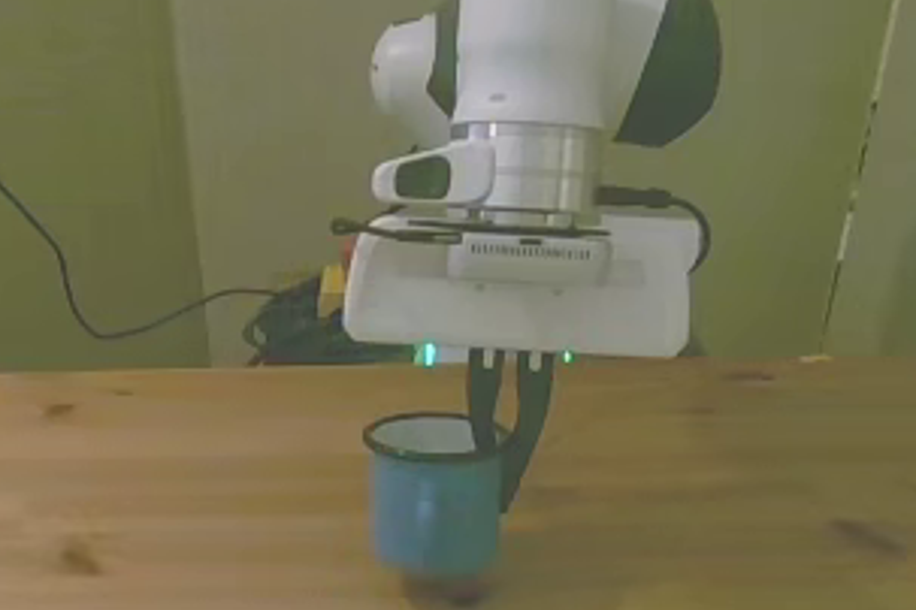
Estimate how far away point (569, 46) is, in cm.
62.7
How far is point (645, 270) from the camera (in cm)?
67.0
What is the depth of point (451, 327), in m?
0.68
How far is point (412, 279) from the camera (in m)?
0.68
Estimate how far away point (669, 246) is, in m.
0.66
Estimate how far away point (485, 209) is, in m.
0.66
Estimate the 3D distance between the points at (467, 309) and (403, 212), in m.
0.07
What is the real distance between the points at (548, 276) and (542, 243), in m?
0.02
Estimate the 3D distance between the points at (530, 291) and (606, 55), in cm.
13.2
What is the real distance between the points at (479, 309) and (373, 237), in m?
0.07
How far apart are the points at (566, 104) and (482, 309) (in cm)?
12.0
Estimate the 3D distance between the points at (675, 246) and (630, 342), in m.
0.06
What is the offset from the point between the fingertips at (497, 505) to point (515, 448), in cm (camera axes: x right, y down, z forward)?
0.8, -3.5, -1.8
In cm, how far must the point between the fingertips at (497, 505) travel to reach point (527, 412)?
6.2
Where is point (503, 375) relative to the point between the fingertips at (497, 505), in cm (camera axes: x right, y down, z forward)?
0.0, -7.7, -2.6
